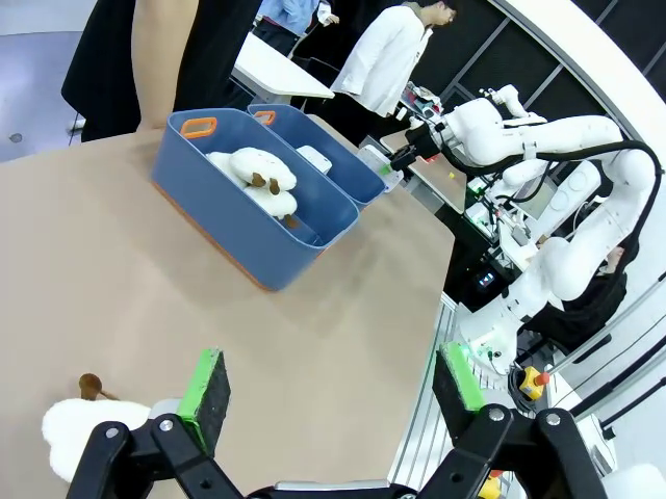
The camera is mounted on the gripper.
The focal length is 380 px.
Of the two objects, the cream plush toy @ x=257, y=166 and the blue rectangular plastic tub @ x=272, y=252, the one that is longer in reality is the blue rectangular plastic tub.
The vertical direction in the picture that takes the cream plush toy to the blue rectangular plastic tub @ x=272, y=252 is down.
